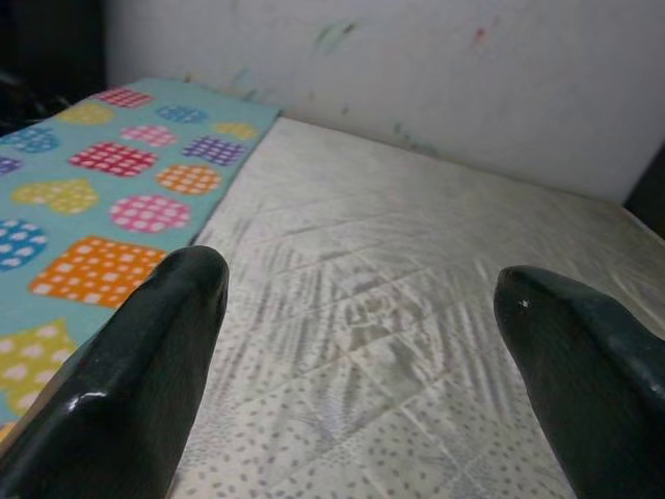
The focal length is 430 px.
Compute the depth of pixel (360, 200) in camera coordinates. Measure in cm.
The camera is 98.0 centimeters from pixel (360, 200).
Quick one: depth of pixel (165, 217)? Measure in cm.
72.7 centimeters from the camera.
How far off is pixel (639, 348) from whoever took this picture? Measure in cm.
Maybe 6.5 centimeters.
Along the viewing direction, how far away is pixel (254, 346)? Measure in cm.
The camera is 54.7 centimeters from pixel (254, 346).
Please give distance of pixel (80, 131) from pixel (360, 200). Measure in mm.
I get 635 millimeters.
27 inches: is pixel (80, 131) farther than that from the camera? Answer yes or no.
Yes
